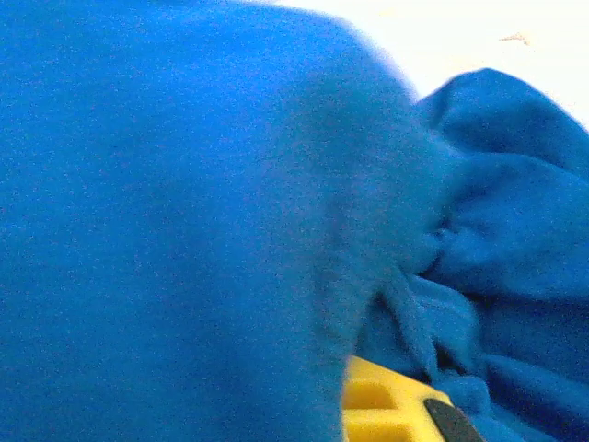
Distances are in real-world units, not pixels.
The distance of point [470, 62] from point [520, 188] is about 0.17 metres.
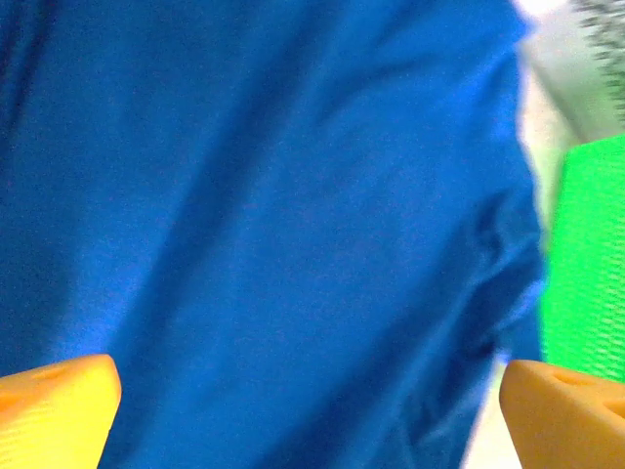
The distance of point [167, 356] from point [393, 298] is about 0.15 metres.
